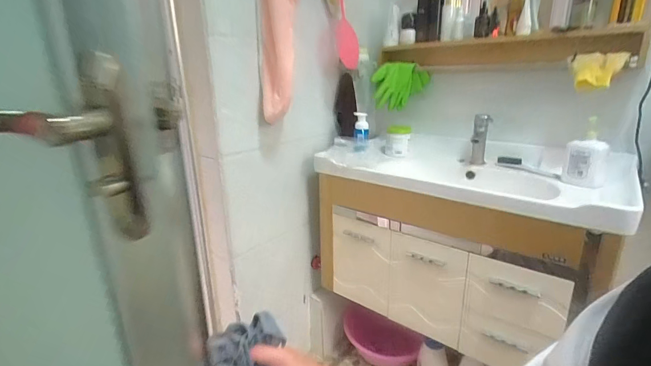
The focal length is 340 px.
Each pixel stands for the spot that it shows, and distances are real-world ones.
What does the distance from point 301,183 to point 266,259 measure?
0.936 feet

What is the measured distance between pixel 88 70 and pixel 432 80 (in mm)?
1178

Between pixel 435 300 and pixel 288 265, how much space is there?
537 millimetres

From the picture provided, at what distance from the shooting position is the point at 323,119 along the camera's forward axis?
1.191 m

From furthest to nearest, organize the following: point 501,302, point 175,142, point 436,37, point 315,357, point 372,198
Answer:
point 315,357
point 436,37
point 372,198
point 501,302
point 175,142

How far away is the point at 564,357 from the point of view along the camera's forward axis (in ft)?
0.980

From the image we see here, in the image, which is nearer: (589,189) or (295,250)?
(589,189)

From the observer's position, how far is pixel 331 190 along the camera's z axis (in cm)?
110.5

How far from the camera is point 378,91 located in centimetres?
121.9

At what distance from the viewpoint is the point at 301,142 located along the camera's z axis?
1.139m

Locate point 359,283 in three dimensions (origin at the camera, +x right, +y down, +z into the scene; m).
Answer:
(0.109, 0.325, 1.112)

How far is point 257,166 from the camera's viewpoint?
1064mm

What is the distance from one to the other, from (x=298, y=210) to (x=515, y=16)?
2.950 ft

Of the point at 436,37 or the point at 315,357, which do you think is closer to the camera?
the point at 436,37

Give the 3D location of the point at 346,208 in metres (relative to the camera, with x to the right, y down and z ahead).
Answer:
(0.065, 0.080, 1.082)

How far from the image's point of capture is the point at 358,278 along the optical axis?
1.107 metres

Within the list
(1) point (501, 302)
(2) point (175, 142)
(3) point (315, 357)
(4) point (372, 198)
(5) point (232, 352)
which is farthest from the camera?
(3) point (315, 357)

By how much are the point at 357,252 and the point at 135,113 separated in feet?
2.923

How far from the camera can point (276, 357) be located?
0.428 metres

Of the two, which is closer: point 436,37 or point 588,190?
point 588,190

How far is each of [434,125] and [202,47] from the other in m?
0.807

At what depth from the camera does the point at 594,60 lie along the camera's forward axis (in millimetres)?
878

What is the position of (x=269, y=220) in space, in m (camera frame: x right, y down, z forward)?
(-0.189, 0.126, 1.163)
